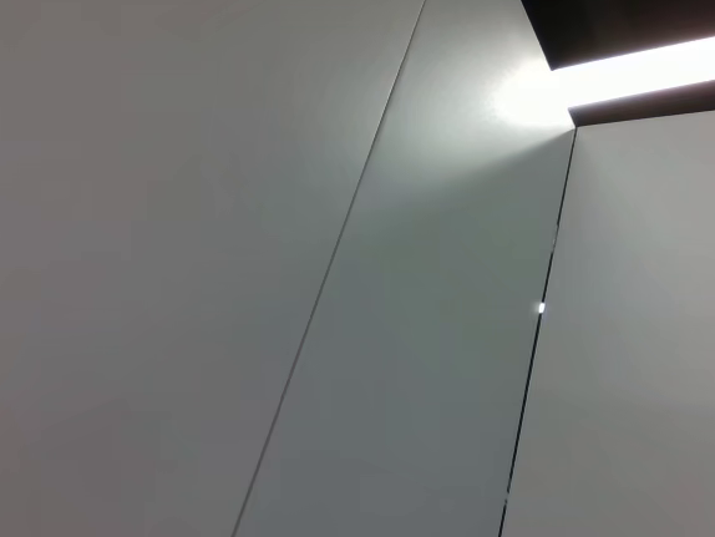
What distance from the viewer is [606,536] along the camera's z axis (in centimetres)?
76.1

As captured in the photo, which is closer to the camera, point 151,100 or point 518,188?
point 151,100

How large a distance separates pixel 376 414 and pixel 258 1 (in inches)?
13.23

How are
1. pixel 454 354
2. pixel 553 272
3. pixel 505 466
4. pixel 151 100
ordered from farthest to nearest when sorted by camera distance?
pixel 553 272 → pixel 505 466 → pixel 454 354 → pixel 151 100

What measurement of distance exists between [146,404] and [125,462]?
3.4 centimetres

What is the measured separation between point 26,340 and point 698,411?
0.670 metres

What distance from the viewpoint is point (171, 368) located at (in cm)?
45.3

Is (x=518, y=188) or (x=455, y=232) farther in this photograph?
(x=518, y=188)

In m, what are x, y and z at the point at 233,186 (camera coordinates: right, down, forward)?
(-0.082, -0.055, 0.504)

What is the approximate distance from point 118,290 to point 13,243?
6.6 cm

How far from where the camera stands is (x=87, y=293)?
0.409 metres

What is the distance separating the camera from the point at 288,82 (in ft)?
1.824

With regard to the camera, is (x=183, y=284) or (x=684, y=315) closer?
(x=183, y=284)

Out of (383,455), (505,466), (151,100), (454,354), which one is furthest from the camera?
(505,466)

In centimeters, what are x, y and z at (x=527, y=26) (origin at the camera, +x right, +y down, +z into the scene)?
(21.1, -30.1, 96.0)

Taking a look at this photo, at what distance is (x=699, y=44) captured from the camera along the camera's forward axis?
275.0cm

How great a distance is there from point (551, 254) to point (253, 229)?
59.4cm

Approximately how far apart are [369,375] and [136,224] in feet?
0.863

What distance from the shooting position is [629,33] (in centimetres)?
276.9

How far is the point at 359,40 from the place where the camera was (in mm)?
638

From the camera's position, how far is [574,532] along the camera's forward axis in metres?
0.779

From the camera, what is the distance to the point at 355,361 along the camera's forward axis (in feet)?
2.013

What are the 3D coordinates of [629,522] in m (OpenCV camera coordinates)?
(0.270, 0.253, 0.759)
